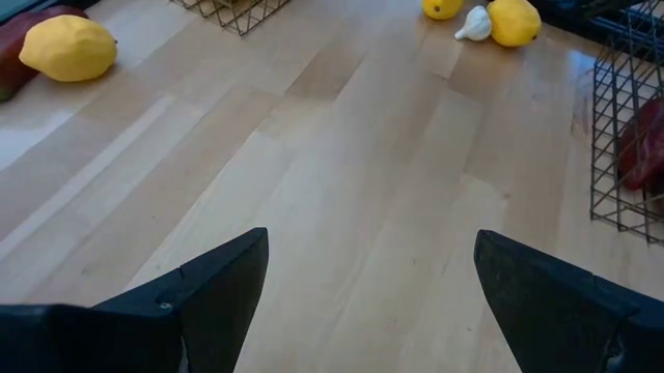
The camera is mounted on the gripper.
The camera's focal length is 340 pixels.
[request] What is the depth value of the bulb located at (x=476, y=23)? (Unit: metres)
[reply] 0.388m
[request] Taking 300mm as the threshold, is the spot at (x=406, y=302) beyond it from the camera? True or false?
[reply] false
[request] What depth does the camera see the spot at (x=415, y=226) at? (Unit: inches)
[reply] 10.9in
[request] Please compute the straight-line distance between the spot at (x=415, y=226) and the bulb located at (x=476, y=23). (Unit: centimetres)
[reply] 26.9cm
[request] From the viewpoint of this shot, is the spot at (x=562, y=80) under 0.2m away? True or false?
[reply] false
